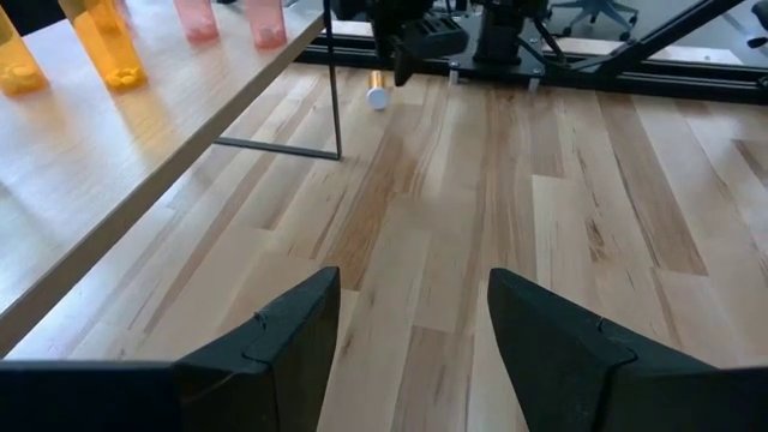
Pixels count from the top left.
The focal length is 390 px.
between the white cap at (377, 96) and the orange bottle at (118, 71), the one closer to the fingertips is the orange bottle.
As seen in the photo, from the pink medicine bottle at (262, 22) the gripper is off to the right.
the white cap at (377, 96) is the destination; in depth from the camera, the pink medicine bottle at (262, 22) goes farther
